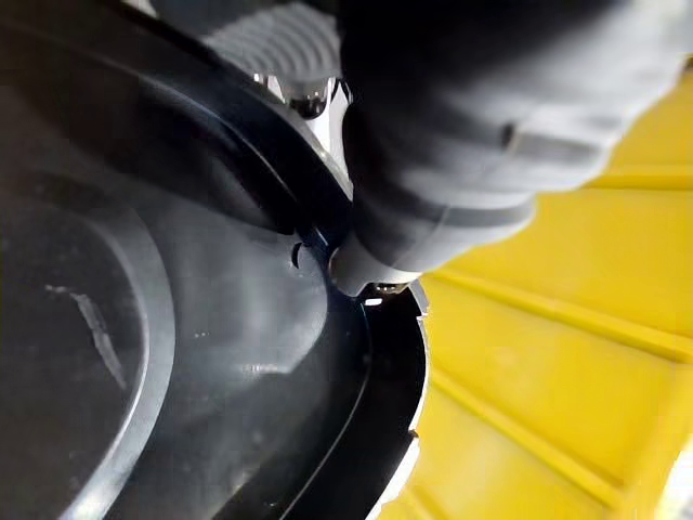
1. distance camera the point at (409, 302)
5.2 inches
2. how far away is the point at (177, 132) from the camera in this shot
4.6 inches
3. Need the farther of the point at (265, 41) and the point at (418, 246) from the camera.
the point at (418, 246)
4. Which is nearer to us in this shot, the point at (229, 490) or the point at (87, 22)?
the point at (87, 22)
5. From the camera, how far is the point at (33, 212)?
3.8 inches
6. Q: distance between the point at (265, 41) and the point at (33, 212)?
3.5 inches
7. Find the distance between the point at (409, 302) and the point at (229, 490).
5.6 inches
